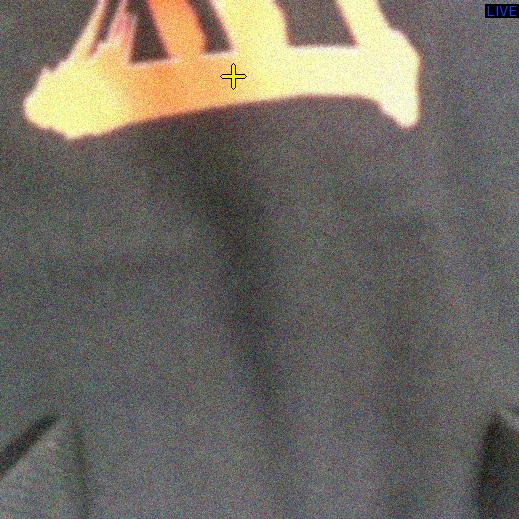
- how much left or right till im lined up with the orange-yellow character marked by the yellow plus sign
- It's 0.8 cm to the left.
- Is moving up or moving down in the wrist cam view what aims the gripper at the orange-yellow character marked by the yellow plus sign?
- Looks like up.
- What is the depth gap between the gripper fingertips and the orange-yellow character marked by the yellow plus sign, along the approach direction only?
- Approximately 3.2 cm.
